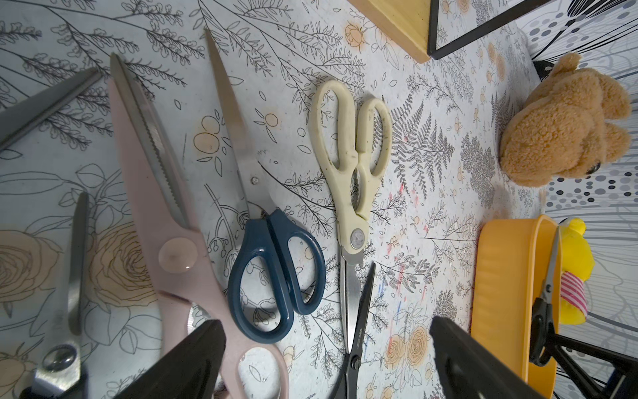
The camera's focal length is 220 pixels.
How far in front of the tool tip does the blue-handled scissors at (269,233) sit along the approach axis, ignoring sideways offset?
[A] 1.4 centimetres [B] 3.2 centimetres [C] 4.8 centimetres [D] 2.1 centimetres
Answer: C
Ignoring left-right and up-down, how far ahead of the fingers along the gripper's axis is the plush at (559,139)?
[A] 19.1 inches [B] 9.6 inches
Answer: B
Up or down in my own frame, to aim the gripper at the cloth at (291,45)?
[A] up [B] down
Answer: A
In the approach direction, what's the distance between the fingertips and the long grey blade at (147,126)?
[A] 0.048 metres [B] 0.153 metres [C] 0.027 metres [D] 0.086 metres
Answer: A
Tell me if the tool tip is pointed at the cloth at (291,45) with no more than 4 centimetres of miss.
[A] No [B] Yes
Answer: A
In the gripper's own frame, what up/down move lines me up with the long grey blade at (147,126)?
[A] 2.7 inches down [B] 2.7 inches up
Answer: B
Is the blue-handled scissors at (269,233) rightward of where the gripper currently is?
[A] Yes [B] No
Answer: B
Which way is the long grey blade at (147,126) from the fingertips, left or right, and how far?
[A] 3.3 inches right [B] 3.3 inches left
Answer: B
